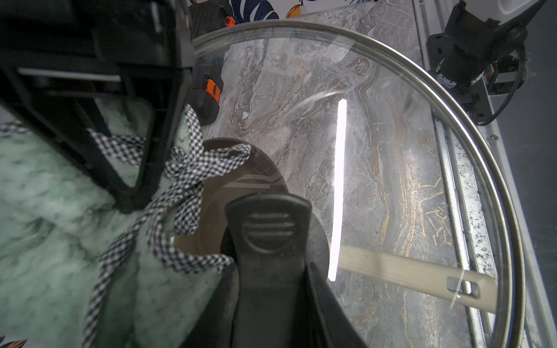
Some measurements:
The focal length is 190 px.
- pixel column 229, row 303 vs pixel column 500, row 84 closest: pixel column 229, row 303
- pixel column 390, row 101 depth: 397 mm
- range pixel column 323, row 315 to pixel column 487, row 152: 166 mm
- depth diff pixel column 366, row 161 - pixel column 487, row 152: 233 mm
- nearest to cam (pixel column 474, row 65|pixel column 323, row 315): pixel column 323, row 315
